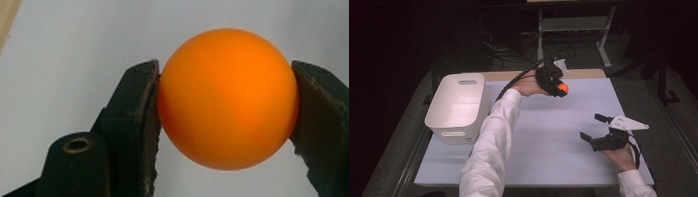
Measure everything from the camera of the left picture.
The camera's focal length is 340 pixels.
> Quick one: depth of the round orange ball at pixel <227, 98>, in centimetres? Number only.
7.5
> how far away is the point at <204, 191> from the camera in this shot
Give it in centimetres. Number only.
26.8
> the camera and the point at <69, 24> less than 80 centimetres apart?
Yes
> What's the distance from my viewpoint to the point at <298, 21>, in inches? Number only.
11.3
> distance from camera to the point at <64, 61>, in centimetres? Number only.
32.2
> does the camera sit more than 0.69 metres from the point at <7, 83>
No
